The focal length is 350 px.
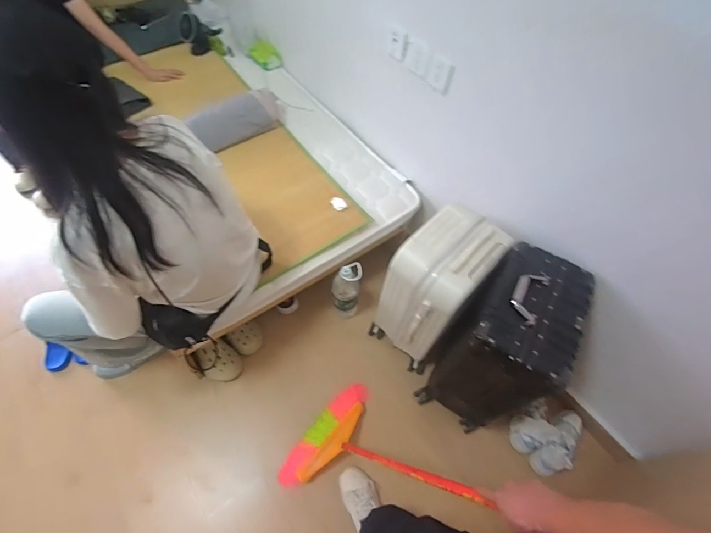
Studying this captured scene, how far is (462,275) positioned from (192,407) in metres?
1.159

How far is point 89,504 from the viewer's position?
4.021 feet

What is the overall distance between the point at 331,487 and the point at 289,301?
2.460 ft

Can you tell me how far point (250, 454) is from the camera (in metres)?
1.374

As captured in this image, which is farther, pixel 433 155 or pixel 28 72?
pixel 433 155

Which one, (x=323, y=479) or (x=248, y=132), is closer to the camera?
(x=323, y=479)

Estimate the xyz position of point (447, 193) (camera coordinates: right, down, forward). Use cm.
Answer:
(38.9, -30.8, 149.6)

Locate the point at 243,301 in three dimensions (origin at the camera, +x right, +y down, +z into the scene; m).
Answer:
(-0.359, 0.113, 1.130)

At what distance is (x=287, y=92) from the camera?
2018 mm

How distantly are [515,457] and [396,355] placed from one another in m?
0.593

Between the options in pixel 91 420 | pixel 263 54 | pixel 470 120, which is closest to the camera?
pixel 470 120

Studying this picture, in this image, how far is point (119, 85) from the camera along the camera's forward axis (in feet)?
6.118

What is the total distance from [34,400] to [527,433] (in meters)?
1.975

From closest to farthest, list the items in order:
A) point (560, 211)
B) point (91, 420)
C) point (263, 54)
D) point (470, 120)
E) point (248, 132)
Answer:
point (560, 211), point (470, 120), point (91, 420), point (248, 132), point (263, 54)

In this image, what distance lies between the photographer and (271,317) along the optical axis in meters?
1.625

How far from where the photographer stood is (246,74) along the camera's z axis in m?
2.166

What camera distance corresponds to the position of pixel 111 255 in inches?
28.15

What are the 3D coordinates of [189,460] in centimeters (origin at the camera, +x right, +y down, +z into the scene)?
(-62.5, 73.0, 132.9)

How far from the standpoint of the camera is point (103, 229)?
68.9 centimetres

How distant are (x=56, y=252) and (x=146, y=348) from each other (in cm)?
83.1

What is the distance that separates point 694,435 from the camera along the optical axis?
42.53 inches

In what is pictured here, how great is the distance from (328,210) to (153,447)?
111.7cm

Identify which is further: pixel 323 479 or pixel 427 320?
pixel 323 479
